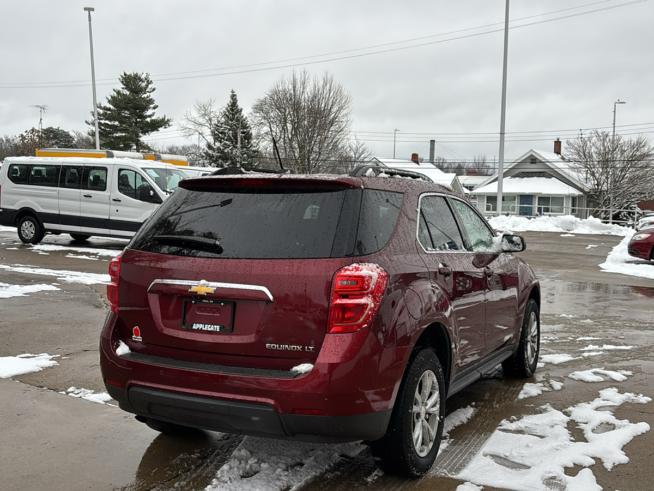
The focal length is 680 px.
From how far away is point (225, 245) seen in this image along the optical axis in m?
3.54

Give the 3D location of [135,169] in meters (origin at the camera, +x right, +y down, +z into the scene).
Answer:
(-4.52, -1.79, 16.01)

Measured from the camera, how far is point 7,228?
74.5 ft

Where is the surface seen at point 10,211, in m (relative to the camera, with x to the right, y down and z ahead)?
(-7.91, -0.84, 16.98)

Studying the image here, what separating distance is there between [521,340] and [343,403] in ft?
9.80

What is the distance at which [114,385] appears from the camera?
3705mm

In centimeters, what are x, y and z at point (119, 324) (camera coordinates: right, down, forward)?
(-116, 44, 378)

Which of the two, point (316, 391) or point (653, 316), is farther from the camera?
point (653, 316)

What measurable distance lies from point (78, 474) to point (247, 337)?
4.40ft

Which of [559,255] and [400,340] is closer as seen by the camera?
[400,340]

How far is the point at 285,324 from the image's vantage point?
3296 mm

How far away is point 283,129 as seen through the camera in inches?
1974

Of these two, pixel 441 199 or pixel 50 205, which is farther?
pixel 50 205

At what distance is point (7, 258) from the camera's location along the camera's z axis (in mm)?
14036

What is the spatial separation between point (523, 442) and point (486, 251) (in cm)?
142

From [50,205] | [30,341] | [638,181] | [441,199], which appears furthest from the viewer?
[638,181]

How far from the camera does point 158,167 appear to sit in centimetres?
1662

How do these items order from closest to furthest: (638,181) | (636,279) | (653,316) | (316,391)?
(316,391) < (653,316) < (636,279) < (638,181)

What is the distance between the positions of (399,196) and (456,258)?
70 cm

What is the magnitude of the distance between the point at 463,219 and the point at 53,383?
347 cm

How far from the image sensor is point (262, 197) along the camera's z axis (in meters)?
3.71

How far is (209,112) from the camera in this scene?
225 ft

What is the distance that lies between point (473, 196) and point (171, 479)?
5413 cm
